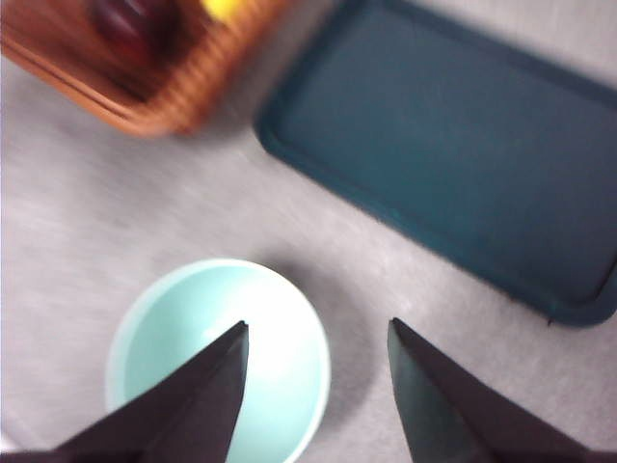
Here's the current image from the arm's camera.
gripper translation to the plum seen at (129, 20): 135 millimetres to the left, 99 millimetres up, 245 millimetres forward
range to the basket seen at (145, 93) from gripper tips: 297 millimetres
left or right from the gripper to the bowl seen at (280, 352): left
Cam view up-or-down from the tool axis for the bowl seen at (280, 352): down
the bowl seen at (280, 352) approach depth from the gripper tips: 130 millimetres
